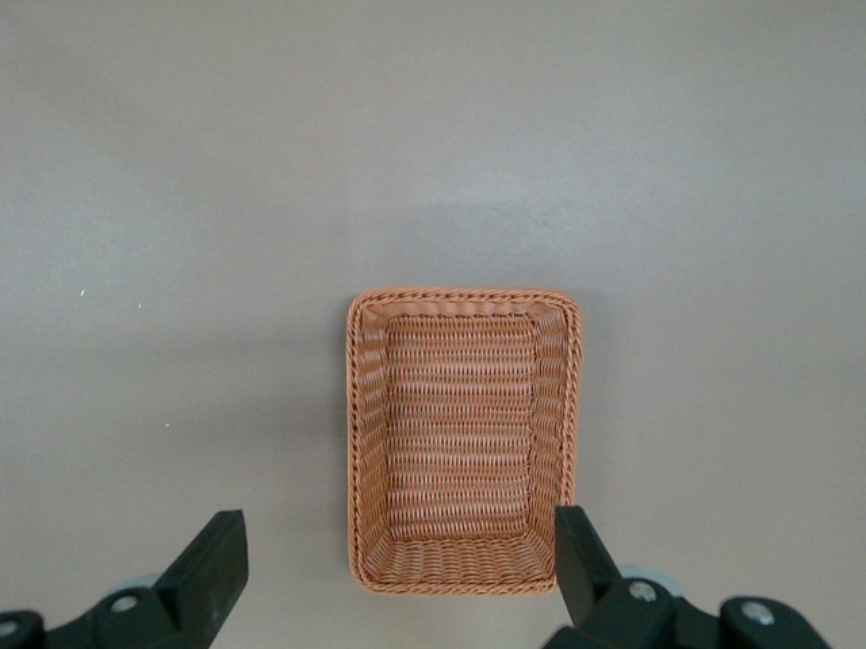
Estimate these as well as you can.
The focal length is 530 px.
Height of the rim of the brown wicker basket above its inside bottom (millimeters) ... 57 millimeters
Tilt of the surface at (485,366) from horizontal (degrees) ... 0 deg
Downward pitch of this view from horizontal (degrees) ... 83 deg
